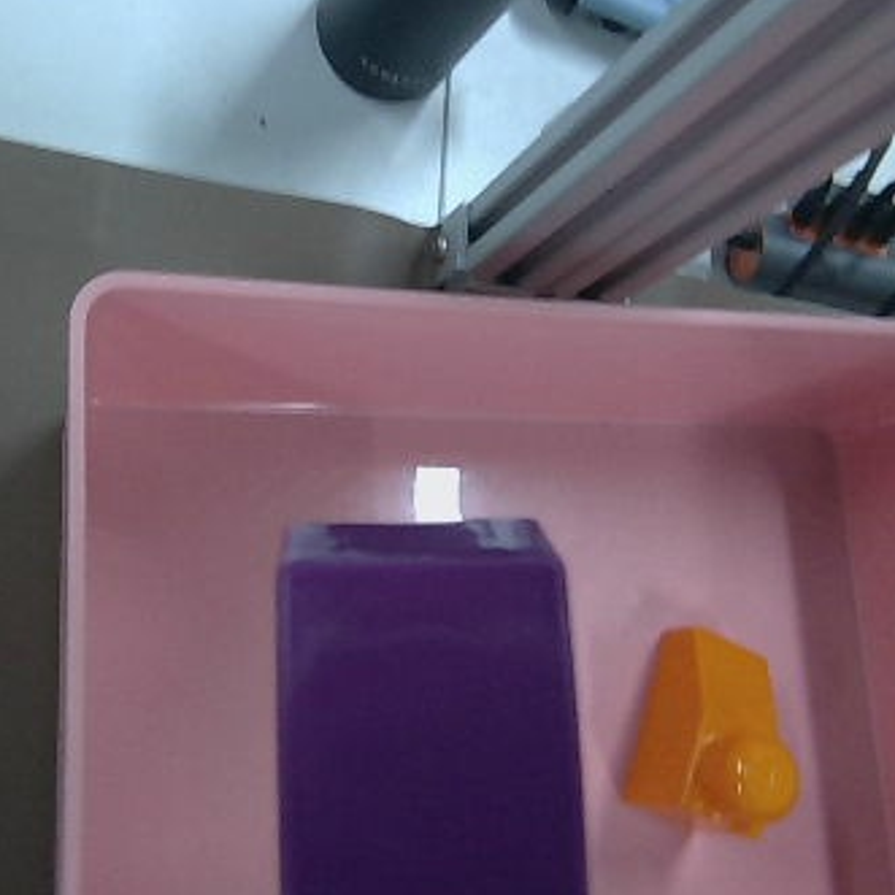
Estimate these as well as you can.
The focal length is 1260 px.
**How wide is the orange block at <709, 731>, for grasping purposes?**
2.2 in

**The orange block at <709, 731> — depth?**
16.3 in

